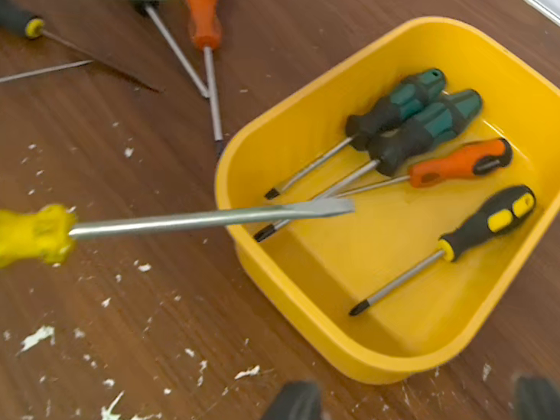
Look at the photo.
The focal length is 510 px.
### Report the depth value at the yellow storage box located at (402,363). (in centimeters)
approx. 25.2 cm

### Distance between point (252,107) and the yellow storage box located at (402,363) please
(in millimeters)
approx. 237 mm

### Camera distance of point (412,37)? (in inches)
approx. 15.1 in

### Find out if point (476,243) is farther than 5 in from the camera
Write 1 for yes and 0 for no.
1

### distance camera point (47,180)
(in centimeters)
approx. 38.1 cm

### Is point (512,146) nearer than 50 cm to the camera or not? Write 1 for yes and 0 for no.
1

